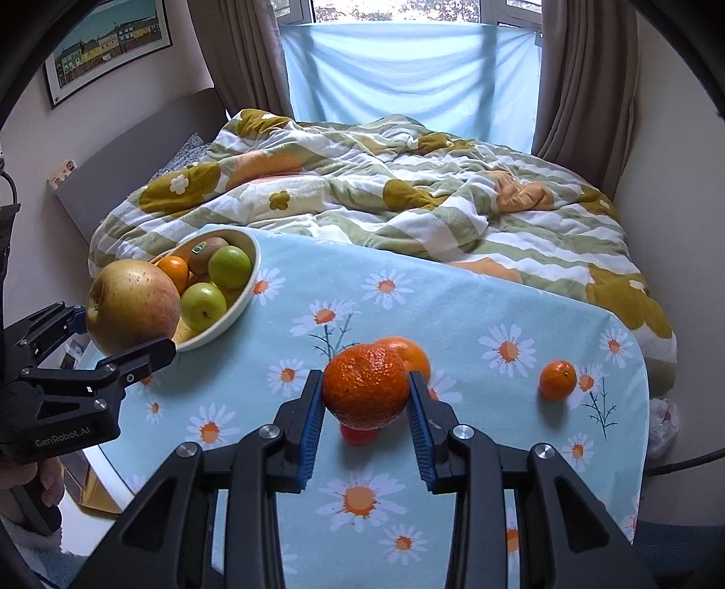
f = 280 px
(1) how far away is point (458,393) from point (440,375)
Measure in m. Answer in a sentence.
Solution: The Euclidean distance from point (440,375) to point (458,393) measures 0.023 m.
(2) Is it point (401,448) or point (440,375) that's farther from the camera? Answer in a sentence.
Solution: Comparing how far point (401,448) and point (440,375) are from the camera, the farther is point (440,375).
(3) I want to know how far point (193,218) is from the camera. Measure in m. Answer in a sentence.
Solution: The depth of point (193,218) is 0.732 m.
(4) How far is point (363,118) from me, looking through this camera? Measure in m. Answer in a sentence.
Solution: The distance from the camera to point (363,118) is 1.255 m.
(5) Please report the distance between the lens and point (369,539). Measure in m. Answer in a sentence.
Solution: In camera coordinates, point (369,539) has a depth of 0.160 m.
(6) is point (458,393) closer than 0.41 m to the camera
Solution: yep
